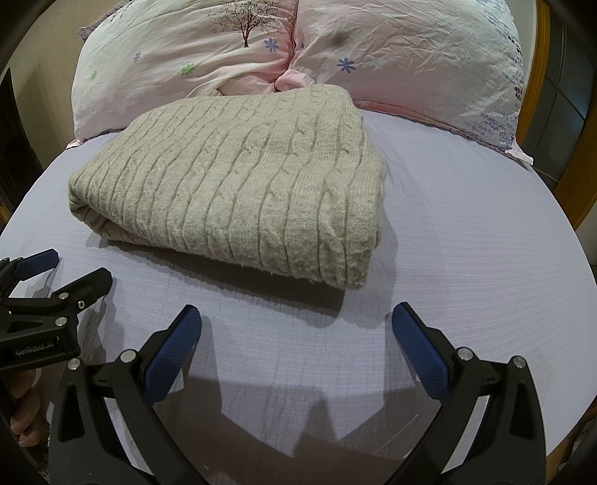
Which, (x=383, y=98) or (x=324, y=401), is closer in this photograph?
(x=324, y=401)

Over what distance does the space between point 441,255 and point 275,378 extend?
5.33 inches

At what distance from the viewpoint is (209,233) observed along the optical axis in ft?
0.310

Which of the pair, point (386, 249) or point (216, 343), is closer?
point (216, 343)

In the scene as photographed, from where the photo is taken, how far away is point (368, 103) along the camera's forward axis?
0.279 m

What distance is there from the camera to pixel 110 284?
0.344 feet

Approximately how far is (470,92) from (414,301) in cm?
36.1

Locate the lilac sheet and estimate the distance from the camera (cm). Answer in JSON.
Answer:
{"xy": [466, 224], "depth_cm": 16.9}

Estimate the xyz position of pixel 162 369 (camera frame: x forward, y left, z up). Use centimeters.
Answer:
(6.0, 5.0, -4.6)

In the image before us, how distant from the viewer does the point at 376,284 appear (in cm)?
12.6

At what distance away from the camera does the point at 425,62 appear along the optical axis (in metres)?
0.221

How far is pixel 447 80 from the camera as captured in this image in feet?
0.764

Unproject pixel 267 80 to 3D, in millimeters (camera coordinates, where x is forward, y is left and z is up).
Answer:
(262, 49, 225)

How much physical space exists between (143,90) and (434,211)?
438 millimetres

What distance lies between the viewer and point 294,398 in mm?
83

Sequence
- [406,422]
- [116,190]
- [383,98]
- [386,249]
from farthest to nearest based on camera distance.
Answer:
[383,98]
[386,249]
[116,190]
[406,422]

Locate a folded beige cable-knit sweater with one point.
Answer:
(239, 187)

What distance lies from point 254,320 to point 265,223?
5.2cm

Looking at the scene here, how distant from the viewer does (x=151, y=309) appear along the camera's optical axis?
0.104 metres
